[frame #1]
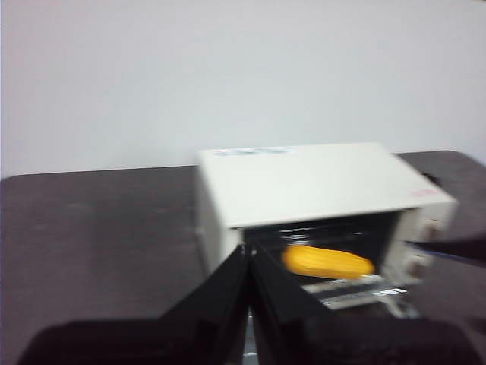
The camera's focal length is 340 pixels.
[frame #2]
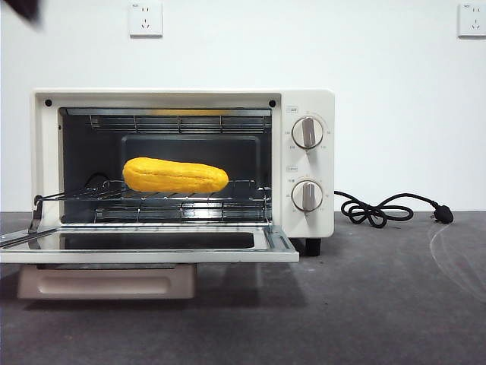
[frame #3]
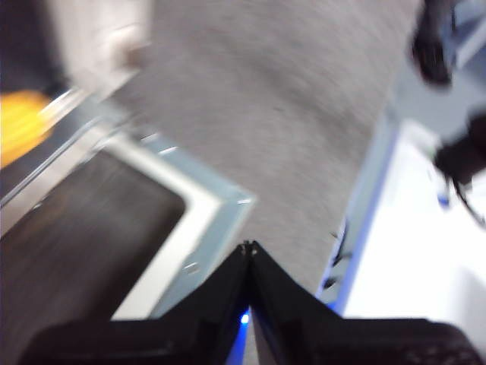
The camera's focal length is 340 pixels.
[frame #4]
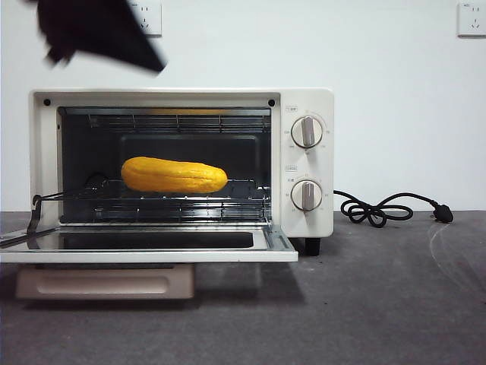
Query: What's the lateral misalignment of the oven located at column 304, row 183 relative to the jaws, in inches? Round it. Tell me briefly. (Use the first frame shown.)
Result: 3 inches to the right, roughly.
